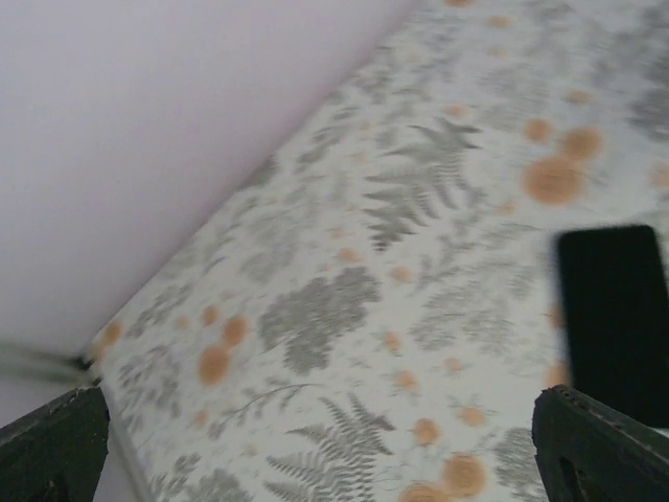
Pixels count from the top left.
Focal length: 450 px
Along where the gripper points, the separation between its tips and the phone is 18.4 centimetres.
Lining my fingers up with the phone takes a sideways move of 21.7 centimetres right.
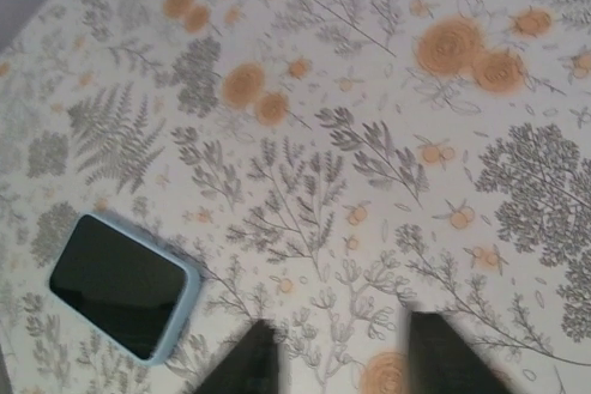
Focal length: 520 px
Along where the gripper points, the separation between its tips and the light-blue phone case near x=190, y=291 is 21.8 centimetres.
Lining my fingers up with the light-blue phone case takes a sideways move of 11.7 centimetres left.
